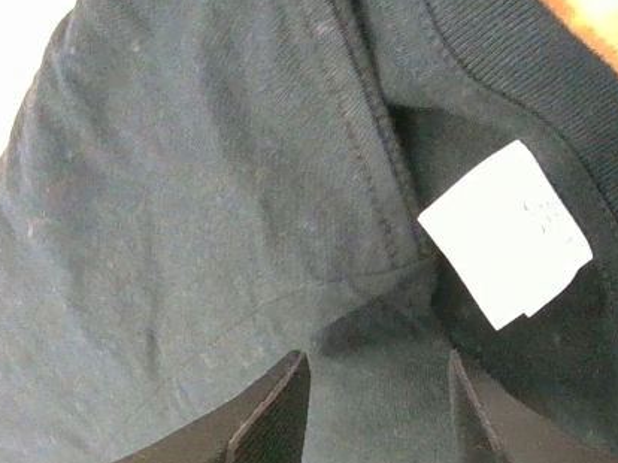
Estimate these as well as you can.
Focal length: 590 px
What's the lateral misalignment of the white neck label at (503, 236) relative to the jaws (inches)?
Relative to the jaws, the side-to-side position of the white neck label at (503, 236) is 1.1 inches right.

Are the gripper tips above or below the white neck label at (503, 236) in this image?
In the image, the gripper tips are below the white neck label at (503, 236).

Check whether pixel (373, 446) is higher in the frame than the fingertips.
No.

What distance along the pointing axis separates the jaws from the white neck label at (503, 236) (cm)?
Ignoring sideways offset, the white neck label at (503, 236) is ahead of the fingertips along the tool axis by 0.8 centimetres.

